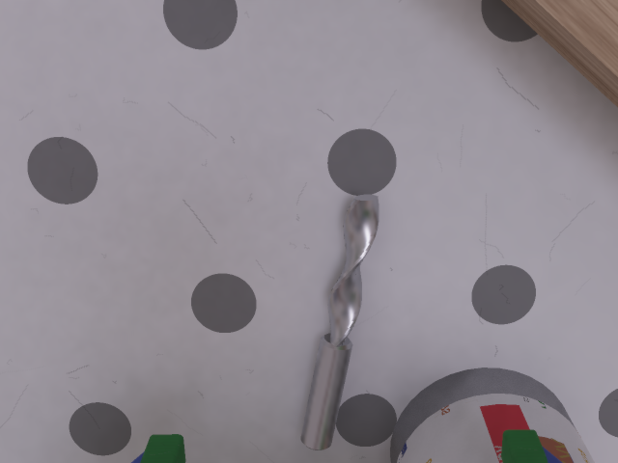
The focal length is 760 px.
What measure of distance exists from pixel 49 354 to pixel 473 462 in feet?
0.41

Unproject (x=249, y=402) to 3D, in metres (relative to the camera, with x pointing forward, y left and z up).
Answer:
(0.231, 0.018, -0.052)

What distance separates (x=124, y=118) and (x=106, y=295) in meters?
0.05

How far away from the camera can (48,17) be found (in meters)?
0.20

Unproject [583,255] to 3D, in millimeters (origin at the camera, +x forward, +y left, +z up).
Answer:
(214, -78, -7)

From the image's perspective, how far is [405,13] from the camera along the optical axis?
0.637ft

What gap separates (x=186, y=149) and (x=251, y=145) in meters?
0.02

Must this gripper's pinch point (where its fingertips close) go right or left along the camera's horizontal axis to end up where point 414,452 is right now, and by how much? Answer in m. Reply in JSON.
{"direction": "right", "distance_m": 0.021}

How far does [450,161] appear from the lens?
0.676 ft

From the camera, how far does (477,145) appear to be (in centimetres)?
20.5

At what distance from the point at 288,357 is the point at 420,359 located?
0.04 meters

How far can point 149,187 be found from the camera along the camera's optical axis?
0.690 feet

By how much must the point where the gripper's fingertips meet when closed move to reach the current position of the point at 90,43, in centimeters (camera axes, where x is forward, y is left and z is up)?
(2.9, 6.4, 9.6)

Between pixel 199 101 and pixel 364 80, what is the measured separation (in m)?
0.04

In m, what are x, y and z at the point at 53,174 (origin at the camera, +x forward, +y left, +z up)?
(0.210, 0.069, 0.016)

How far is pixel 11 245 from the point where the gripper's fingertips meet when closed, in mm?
111

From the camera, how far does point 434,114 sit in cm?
20.2

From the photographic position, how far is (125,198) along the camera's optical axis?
212 millimetres

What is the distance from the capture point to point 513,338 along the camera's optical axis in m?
0.22

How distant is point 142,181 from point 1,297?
5.5 cm

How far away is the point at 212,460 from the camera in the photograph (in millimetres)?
238
